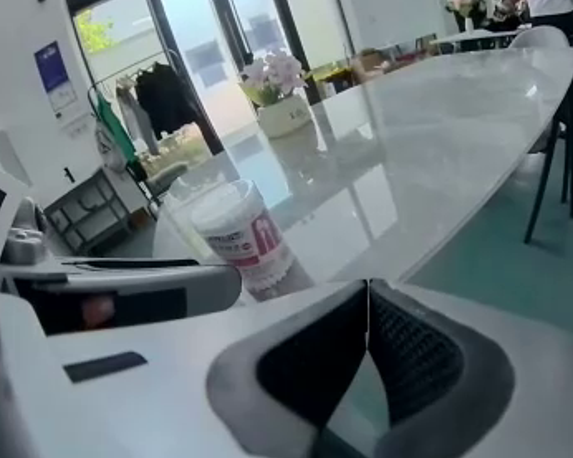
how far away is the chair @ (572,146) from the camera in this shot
Approximately 18.1in
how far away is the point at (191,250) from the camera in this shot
Approximately 13.0in
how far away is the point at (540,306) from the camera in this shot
Approximately 22.1in
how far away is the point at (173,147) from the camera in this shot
Approximately 119.7in
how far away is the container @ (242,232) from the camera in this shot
Approximately 7.3in
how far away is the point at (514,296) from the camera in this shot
Approximately 25.3in
